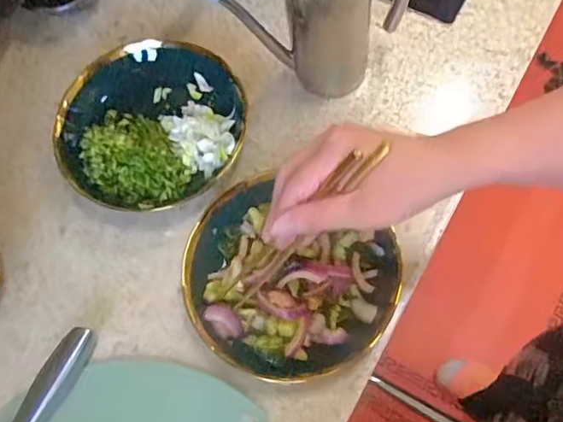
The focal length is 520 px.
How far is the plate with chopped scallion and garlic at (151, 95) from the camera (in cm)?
53.8
